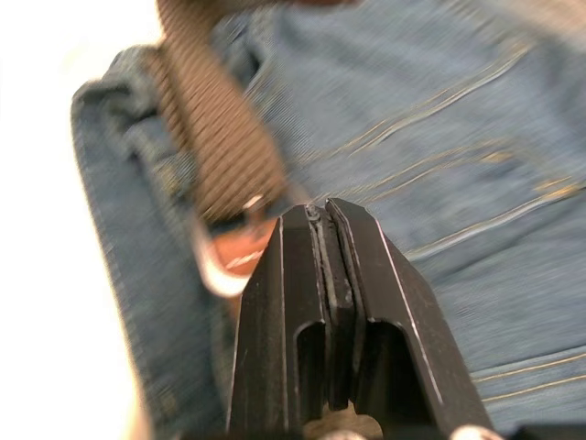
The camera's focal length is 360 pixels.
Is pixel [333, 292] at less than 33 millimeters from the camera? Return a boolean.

False

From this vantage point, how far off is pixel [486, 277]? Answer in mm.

Around 153 millimeters.

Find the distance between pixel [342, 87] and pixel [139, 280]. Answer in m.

I'd say 0.165 meters.

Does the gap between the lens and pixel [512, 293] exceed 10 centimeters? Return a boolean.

True

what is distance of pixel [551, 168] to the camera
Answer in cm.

About 19.5 centimeters.

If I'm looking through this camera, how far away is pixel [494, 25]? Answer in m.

About 0.265 meters.

